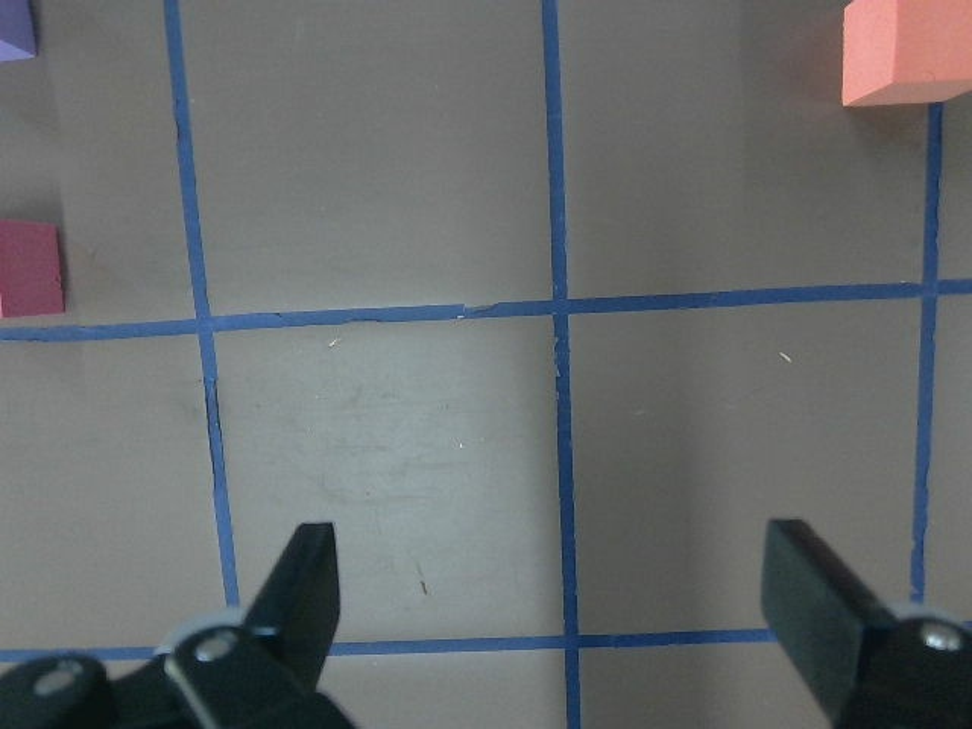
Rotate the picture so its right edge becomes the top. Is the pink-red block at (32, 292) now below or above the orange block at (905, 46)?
Below
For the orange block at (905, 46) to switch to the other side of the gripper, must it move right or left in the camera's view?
Left
